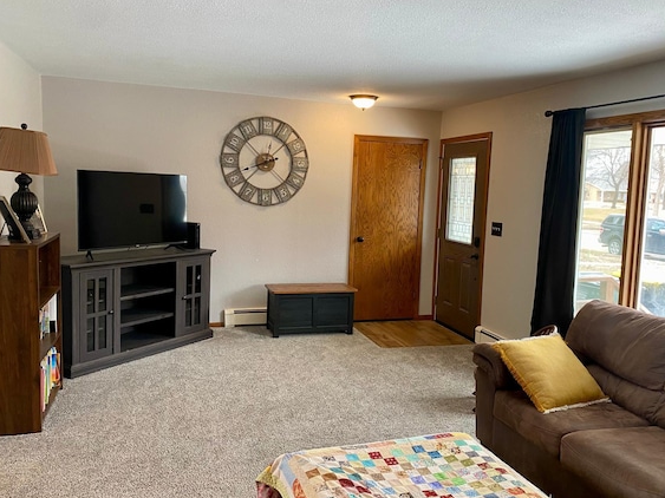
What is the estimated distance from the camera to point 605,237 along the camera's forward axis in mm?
4037

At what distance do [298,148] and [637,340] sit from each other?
384cm

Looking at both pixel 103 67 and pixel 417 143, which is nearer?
pixel 103 67

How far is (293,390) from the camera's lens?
4095mm

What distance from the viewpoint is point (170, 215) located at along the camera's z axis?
5.12 metres

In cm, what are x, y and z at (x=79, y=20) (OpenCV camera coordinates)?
(-144, -130, 319)

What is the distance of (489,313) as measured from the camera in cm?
532

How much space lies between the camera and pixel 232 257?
574cm

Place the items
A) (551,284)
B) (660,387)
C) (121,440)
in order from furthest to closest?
(551,284) > (121,440) > (660,387)

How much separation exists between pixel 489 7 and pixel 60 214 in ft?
13.6

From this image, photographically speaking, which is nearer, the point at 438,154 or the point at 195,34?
the point at 195,34

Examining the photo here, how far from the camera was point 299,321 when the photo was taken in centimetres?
556

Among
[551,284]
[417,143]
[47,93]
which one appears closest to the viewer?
[551,284]

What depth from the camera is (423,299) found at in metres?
6.45

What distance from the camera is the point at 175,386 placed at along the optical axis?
411 cm

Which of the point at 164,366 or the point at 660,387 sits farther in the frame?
the point at 164,366

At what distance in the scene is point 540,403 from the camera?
8.91ft

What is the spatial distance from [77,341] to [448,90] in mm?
3693

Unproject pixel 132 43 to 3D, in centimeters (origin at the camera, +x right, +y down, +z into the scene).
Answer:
(-131, -135, 366)

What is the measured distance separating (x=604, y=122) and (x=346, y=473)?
321cm

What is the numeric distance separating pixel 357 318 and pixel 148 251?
7.96 feet

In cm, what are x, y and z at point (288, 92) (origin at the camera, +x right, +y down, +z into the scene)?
(-42, -151, 536)

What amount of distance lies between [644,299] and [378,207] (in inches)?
119
